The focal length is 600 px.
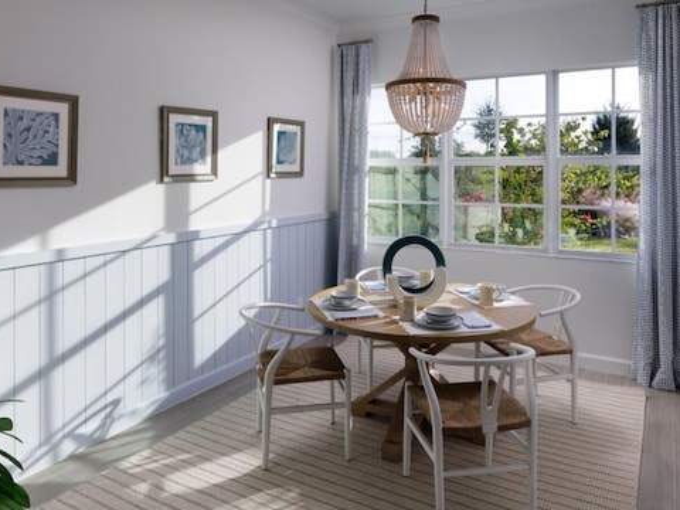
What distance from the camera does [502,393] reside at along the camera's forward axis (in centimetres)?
250

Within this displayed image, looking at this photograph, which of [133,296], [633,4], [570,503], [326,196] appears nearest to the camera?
[570,503]

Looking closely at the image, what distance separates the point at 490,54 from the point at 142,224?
115 inches

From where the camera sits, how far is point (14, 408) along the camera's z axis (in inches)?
110

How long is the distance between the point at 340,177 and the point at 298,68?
99 cm

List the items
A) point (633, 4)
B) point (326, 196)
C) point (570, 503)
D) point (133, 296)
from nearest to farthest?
point (570, 503), point (133, 296), point (633, 4), point (326, 196)

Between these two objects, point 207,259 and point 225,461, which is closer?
point 225,461

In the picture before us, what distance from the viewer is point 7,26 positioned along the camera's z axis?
8.88 feet

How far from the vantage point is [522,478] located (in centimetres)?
284

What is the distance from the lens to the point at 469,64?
471cm

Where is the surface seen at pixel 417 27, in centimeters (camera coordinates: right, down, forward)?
(40, -117, 307)

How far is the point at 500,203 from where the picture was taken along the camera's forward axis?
15.5 feet

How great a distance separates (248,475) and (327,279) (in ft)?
8.94

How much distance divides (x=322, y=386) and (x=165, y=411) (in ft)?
3.43

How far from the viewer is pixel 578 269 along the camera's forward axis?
440cm

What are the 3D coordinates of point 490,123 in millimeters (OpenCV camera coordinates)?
(1202, -1044, 4733)

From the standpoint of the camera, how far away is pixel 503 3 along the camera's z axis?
447cm

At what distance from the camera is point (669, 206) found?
3.89 metres

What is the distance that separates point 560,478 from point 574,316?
1852 mm

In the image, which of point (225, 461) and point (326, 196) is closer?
point (225, 461)

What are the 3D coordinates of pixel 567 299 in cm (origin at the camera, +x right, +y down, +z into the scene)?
(161, 32, 419)

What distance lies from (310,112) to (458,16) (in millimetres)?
1407

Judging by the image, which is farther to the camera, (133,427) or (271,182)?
(271,182)
